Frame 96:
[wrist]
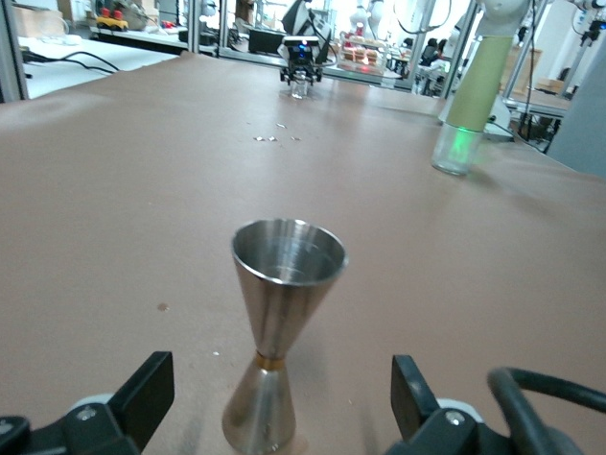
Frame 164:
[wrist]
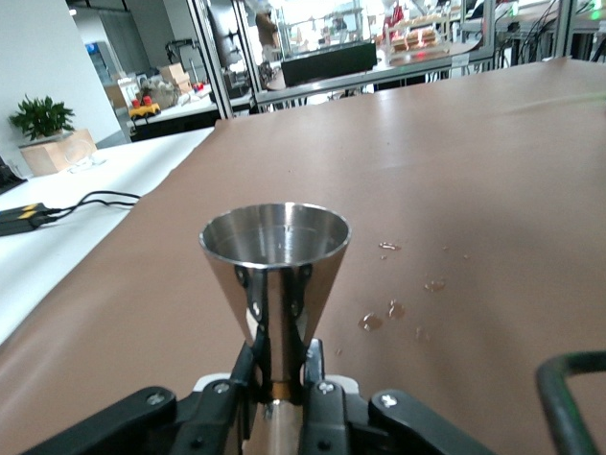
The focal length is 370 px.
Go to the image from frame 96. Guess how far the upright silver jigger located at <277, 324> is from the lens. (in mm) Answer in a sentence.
It's 154 mm away.
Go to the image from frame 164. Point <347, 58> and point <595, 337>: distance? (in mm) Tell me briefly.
Best guess: 1882 mm.
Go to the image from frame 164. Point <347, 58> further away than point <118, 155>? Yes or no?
yes
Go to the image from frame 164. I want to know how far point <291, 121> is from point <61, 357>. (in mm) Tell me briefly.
Around 947 mm.
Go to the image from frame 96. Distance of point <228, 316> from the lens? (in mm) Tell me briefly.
Close to 277 mm.
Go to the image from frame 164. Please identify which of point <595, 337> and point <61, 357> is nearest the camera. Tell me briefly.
Looks like point <595, 337>.
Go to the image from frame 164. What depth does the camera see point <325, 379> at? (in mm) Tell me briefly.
Depth: 126 mm.
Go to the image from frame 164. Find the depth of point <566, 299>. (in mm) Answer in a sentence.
It's roughly 321 mm from the lens.
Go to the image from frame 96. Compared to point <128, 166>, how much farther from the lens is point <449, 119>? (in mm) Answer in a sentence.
That's about 195 mm.
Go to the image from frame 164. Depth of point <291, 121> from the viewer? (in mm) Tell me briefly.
Somewhere near 1177 mm.
